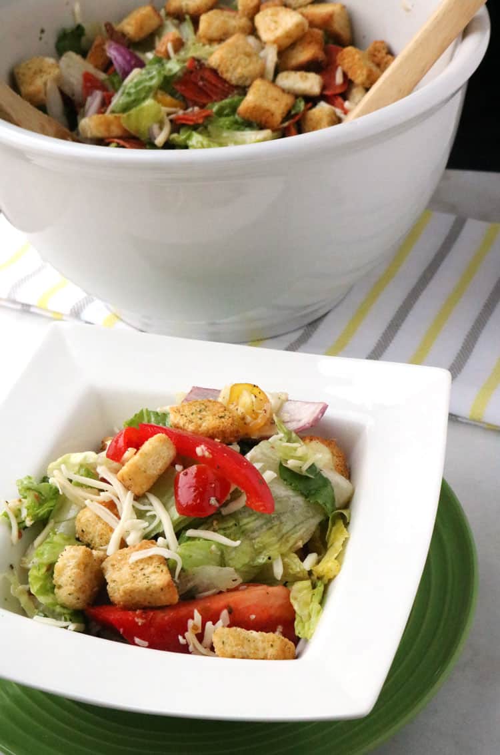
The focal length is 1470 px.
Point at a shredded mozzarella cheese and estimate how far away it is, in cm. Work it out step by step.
Location: (164, 521)
Opposite edges: (151, 493), (176, 550)
Size in the image = sqrt((176 - 151)^2 + (550 - 493)^2) = 62 px
Physical size ≈ 2.2 cm
Depth = focal length * physical size / size in the image = 1470 * 2.2 / 62 = 52.2 cm
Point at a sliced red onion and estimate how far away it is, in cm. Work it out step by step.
Location: (287, 411)
Opposite edges: (189, 393), (321, 416)
Size in the image = sqrt((321 - 189)^2 + (416 - 393)^2) = 134 px
Physical size ≈ 4.9 cm
Depth = focal length * physical size / size in the image = 1470 * 4.9 / 134 = 53.8 cm
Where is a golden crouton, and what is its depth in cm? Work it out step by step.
Location: (252, 645)
Opposite edges: (213, 640), (294, 650)
Size in the image = sqrt((294 - 213)^2 + (650 - 640)^2) = 82 px
Physical size ≈ 2.6 cm
Depth = focal length * physical size / size in the image = 1470 * 2.6 / 82 = 46.6 cm
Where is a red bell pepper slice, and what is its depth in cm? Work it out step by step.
Location: (209, 608)
Opposite edges: (90, 618), (293, 607)
Size in the image = sqrt((293 - 90)^2 + (618 - 607)^2) = 203 px
Physical size ≈ 6.7 cm
Depth = focal length * physical size / size in the image = 1470 * 6.7 / 203 = 48.5 cm
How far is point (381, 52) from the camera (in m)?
0.703
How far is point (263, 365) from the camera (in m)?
0.559
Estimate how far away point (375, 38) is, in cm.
72.3
